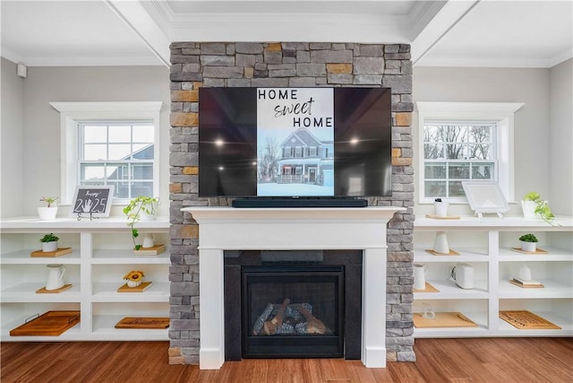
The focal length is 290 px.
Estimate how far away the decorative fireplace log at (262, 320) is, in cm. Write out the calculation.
Endpoints: (273, 305), (253, 334)
True size ≈ 27.2 cm
Size in the image = √((273 − 253)² + (334 − 305)²) = 35 px
Depth = focal length × true size / size in the image = 290 × 27.2 / 35 = 225.4 cm
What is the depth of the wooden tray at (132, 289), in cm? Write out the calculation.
Endpoints: (117, 289), (149, 286)
True size ≈ 28.9 cm
Size in the image = √((149 − 117)² + (289 − 286)²) = 32 px
Depth = focal length × true size / size in the image = 290 × 28.9 / 32 = 261.9 cm
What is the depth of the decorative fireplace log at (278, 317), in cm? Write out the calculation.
Endpoints: (289, 300), (264, 330)
True size ≈ 30.2 cm
Size in the image = √((289 − 264)² + (330 − 300)²) = 39 px
Depth = focal length × true size / size in the image = 290 × 30.2 / 39 = 224.6 cm
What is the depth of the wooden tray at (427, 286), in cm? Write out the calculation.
Endpoints: (413, 289), (439, 291)
True size ≈ 22.5 cm
Size in the image = √((439 − 413)² + (291 − 289)²) = 26 px
Depth = focal length × true size / size in the image = 290 × 22.5 / 26 = 251.0 cm
